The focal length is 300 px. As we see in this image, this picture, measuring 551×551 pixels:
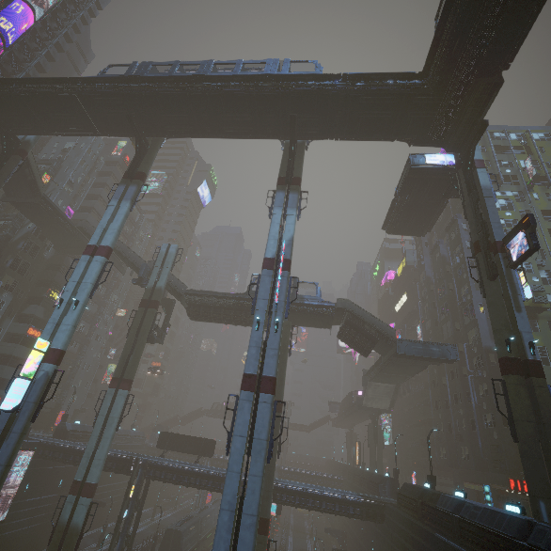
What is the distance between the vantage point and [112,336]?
6799 cm

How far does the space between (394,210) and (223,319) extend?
2411 cm

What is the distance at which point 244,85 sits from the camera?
25.8 m

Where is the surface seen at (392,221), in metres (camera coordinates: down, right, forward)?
(-6.54, 14.20, 37.31)

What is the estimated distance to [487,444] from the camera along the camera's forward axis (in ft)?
101

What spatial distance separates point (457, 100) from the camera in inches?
939

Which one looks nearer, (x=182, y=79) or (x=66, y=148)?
(x=182, y=79)

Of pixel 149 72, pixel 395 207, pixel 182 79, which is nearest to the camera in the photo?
pixel 182 79

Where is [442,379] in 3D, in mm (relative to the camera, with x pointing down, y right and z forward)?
(14851, 23684, 43197)

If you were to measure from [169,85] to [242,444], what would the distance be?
29046mm

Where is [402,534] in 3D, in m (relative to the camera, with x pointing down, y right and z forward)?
(21.35, 10.45, 24.54)

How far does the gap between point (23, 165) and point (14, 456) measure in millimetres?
33379

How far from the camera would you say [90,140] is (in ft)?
176

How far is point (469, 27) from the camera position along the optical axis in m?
20.6

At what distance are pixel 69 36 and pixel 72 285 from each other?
49.6 meters

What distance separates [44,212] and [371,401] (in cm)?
5615

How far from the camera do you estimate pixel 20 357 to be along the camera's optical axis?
41.5 metres

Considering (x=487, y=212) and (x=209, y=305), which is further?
(x=209, y=305)

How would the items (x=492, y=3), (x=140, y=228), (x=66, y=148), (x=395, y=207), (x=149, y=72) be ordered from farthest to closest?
(x=140, y=228) → (x=66, y=148) → (x=395, y=207) → (x=149, y=72) → (x=492, y=3)

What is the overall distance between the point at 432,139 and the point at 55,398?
224 ft

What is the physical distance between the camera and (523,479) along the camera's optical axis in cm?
2763

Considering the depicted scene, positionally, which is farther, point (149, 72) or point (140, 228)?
point (140, 228)

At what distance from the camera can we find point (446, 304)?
143ft
